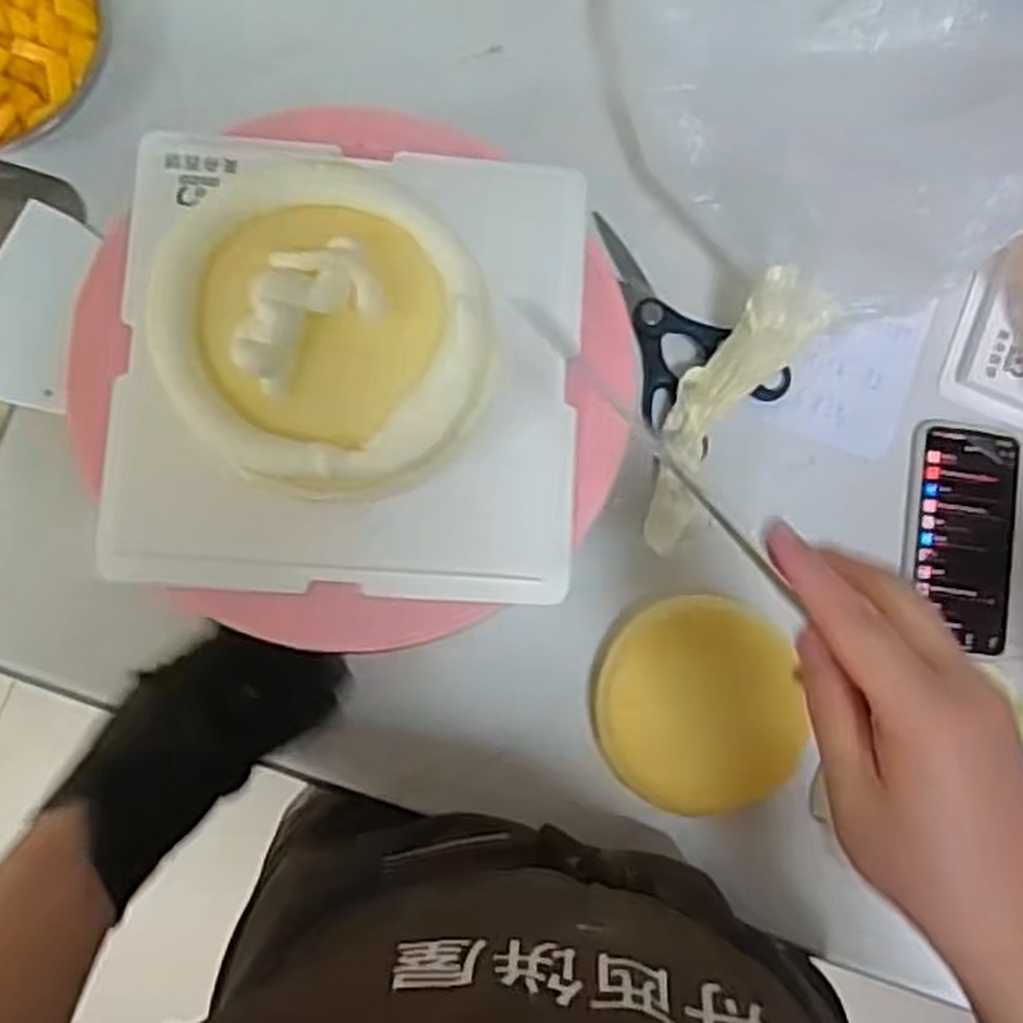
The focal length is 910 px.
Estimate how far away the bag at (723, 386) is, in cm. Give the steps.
Edge pixels: (819, 288), (645, 539)
Real size ≈ 20.8 cm
Size in pixels = sqrt((819 - 645)^2 + (539 - 288)^2) = 305 px
Depth = focal length * real size / size in pixels = 910 * 20.8 / 305 = 62.1 cm
